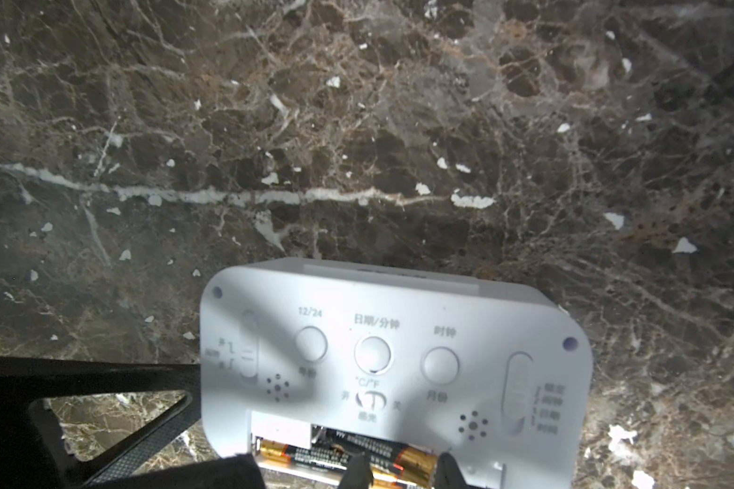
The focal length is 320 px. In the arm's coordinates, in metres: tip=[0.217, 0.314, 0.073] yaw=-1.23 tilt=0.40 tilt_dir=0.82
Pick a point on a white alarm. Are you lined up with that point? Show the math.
White alarm: pixel (392, 340)
Where the gripper would land: (408, 441)
Gap right in the picture ≈ -0.005 m
Gap up in the picture ≈ 0.033 m
Picture right, in the arm's axes = (cos(yaw), sin(yaw)) = (cos(-1.23), sin(-1.23)) = (0.334, -0.942)
Picture up, in the arm's axes = (-sin(yaw), cos(yaw)) = (0.942, 0.334)
Move = gap right × picture right + gap up × picture up = -0.005 × (0.334, -0.942) + 0.033 × (0.942, 0.334) = (0.029, 0.016) m
Goal = tip + move = (0.217, 0.314) + (0.029, 0.016) = (0.246, 0.330) m
Length of the move = √(0.029² + 0.016²) = 0.033 m
Lined up (within 0.02 m)? 0.033 ≥ 0.02, so no
